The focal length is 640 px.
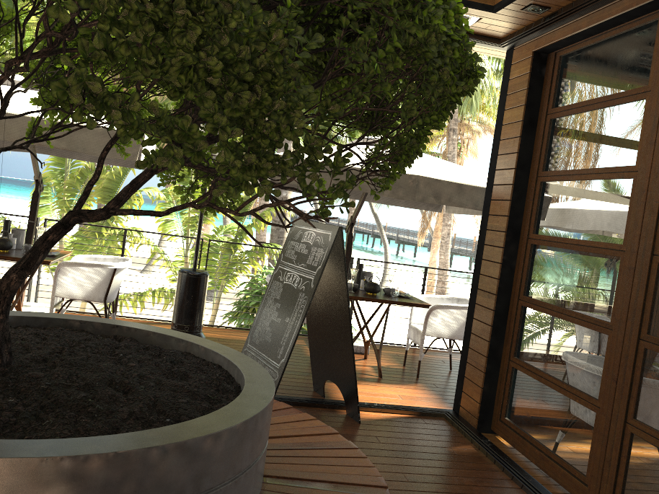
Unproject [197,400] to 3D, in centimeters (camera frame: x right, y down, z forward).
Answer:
(-43, 50, 209)

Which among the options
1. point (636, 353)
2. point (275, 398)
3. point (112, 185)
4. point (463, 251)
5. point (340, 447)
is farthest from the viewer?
point (463, 251)

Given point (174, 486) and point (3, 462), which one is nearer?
point (3, 462)

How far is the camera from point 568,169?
14.1 ft

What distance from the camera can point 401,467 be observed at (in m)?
3.91

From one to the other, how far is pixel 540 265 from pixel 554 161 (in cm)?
73

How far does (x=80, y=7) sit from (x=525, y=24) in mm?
4161

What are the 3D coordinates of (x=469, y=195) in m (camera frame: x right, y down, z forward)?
(1.15, -0.42, 5.30)

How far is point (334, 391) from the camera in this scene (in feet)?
17.6

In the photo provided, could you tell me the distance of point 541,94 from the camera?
4.70 m

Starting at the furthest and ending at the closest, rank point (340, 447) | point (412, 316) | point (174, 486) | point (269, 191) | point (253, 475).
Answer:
point (412, 316) → point (340, 447) → point (253, 475) → point (174, 486) → point (269, 191)

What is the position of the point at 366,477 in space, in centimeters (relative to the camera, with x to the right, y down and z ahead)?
(14, 85, 238)

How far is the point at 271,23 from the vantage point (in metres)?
1.07

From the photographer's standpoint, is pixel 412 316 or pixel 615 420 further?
pixel 412 316

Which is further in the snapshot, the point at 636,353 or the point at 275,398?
the point at 275,398

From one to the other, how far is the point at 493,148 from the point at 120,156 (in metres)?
2.89

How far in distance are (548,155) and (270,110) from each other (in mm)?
3771

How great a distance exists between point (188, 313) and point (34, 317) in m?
3.50

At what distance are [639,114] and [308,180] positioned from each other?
94.1 inches

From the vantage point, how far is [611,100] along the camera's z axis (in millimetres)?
3900

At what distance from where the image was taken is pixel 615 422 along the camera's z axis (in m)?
3.50

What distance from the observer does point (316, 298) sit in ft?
16.3

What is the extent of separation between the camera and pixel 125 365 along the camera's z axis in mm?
2271
